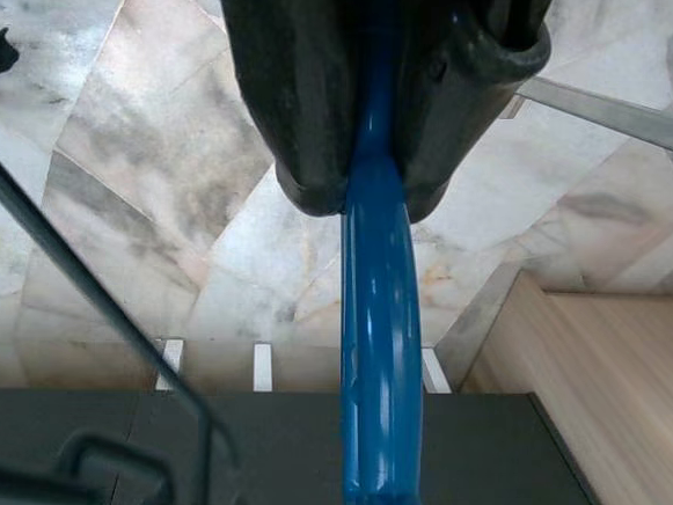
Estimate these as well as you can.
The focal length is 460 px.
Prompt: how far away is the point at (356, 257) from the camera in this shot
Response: about 7.0 centimetres

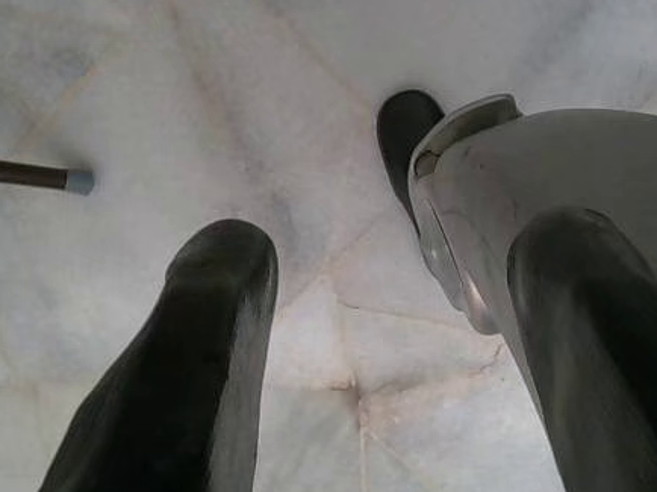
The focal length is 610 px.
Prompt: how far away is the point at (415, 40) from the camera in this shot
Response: about 55.1 centimetres

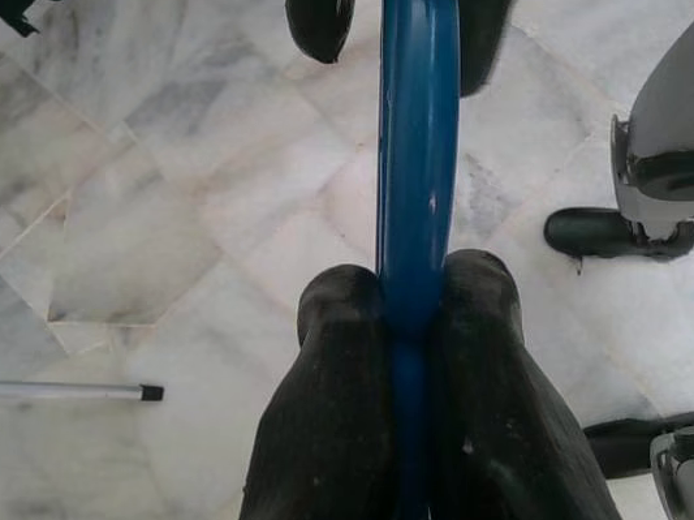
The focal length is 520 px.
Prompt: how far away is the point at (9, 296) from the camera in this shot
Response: about 93.7 centimetres

